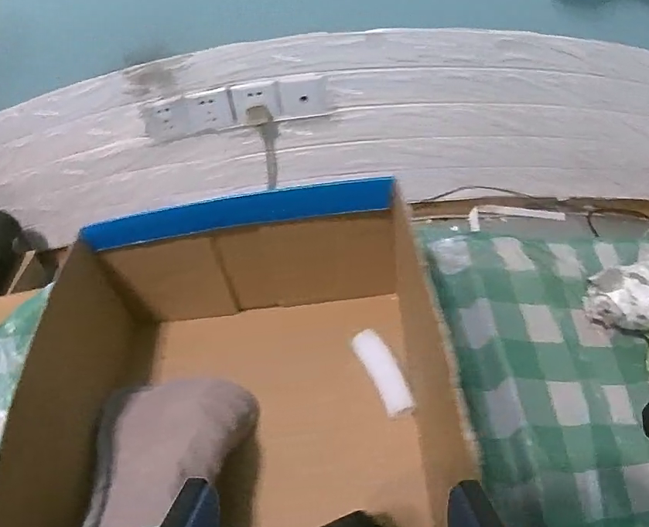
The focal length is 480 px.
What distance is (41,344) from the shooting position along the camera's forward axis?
24.5cm

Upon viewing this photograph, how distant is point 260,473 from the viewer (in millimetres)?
277

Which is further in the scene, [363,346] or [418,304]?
[363,346]

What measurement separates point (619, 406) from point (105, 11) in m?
0.886

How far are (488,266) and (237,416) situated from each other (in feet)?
0.734

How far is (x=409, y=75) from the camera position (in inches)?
31.18

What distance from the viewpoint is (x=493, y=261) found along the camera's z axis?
36.8cm

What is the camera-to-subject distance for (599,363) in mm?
309

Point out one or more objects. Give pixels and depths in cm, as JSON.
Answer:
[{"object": "open cardboard box", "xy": [240, 207], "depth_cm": 30.6}, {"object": "white roll", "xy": [383, 373], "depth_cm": 30.6}, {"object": "grey soft cloth", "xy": [170, 454], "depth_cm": 23.3}]

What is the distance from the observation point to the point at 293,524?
251 millimetres

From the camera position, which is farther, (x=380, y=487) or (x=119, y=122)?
(x=119, y=122)

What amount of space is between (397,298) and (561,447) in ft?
0.547

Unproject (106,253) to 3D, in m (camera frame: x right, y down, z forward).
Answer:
(-0.159, -0.013, 0.324)

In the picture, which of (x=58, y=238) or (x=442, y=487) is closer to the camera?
(x=442, y=487)

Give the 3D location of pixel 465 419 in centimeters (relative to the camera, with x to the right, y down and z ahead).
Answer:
(5.6, 6.0, 17.4)

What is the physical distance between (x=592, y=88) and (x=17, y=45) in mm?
1066

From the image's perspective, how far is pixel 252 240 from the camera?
32.5 cm

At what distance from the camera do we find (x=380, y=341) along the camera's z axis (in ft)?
1.062
